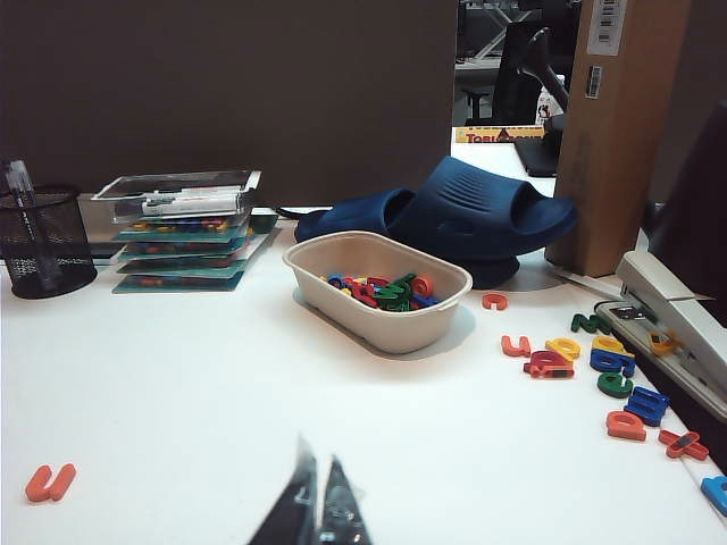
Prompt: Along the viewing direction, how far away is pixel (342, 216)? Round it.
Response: 60 centimeters

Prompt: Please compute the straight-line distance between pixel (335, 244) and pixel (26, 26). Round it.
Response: 48 centimeters

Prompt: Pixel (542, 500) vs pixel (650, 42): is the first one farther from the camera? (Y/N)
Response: N

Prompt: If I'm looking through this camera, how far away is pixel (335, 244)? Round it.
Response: 55 centimeters

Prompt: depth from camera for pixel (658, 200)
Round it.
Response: 58 centimeters

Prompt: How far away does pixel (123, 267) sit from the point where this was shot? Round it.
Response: 57 centimeters

